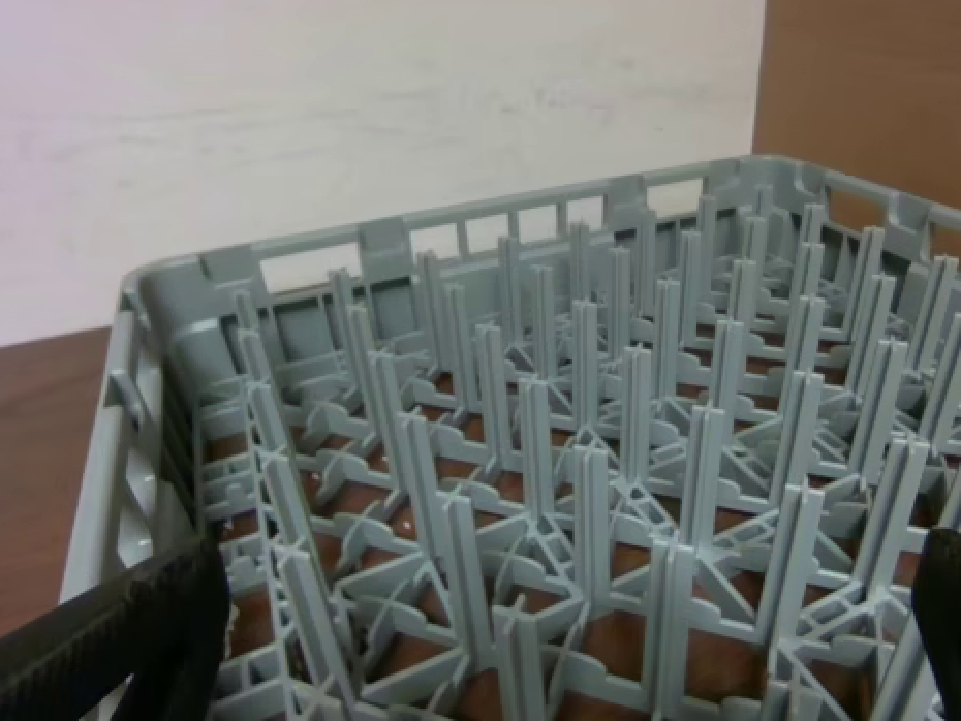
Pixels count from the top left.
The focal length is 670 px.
Should the end effector go left or right so it's aligned with the grey rack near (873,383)?
Answer:
right
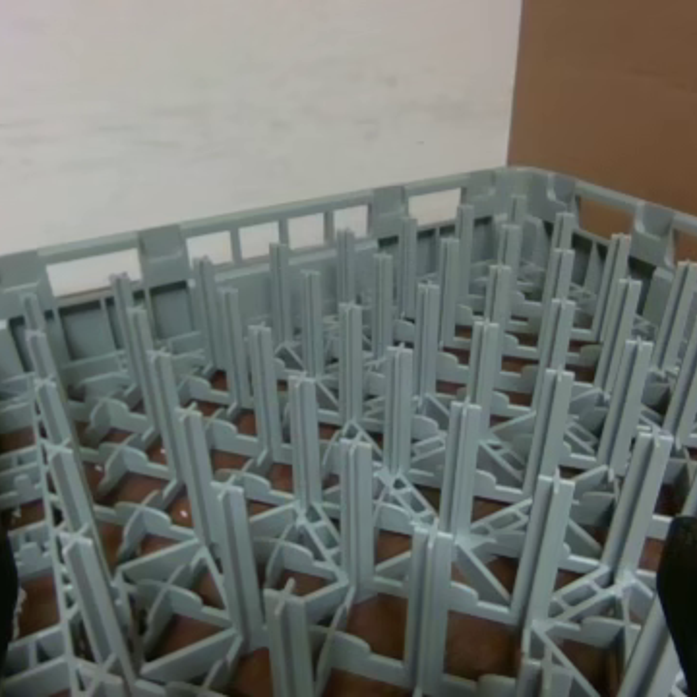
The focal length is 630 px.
Should the end effector go left or right so it's aligned with the grey rack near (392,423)?
Answer:
right
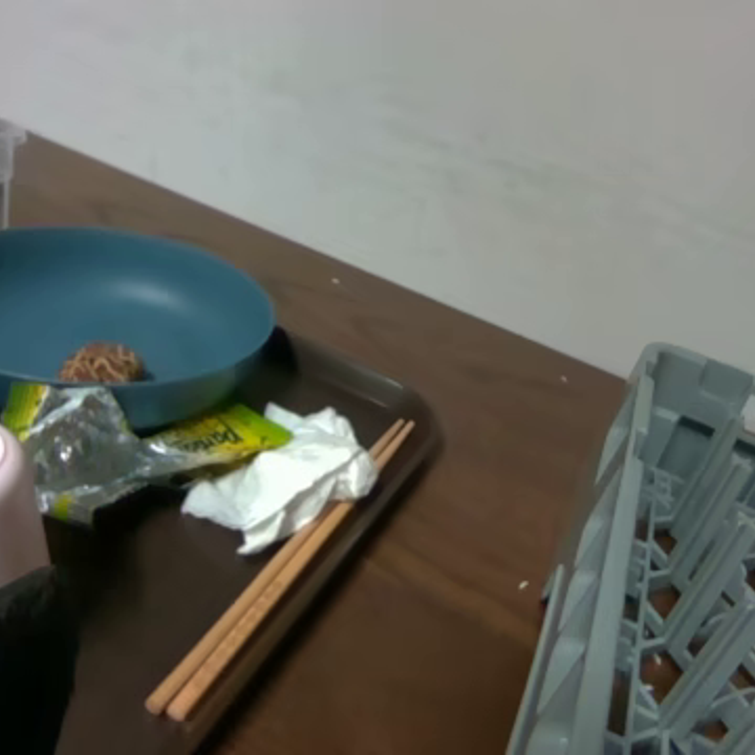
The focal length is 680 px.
Should the end effector go left or right so it's aligned with the bowl near (13,294)?
Answer:
left
